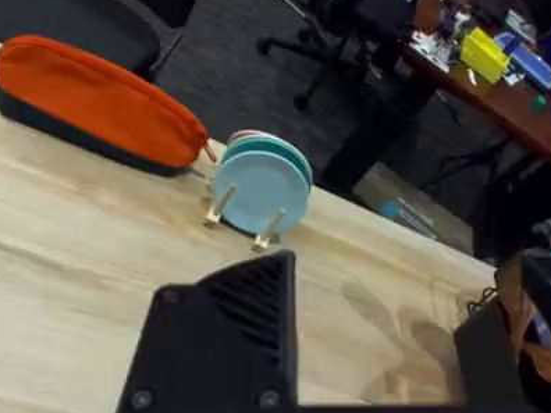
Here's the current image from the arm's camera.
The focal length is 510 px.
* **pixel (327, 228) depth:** 2.4 feet
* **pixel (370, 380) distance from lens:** 2.0 feet
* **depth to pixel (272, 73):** 8.4 feet
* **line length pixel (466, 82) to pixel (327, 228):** 3.7 feet
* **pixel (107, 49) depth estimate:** 4.7 feet
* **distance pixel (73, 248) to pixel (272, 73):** 7.1 feet
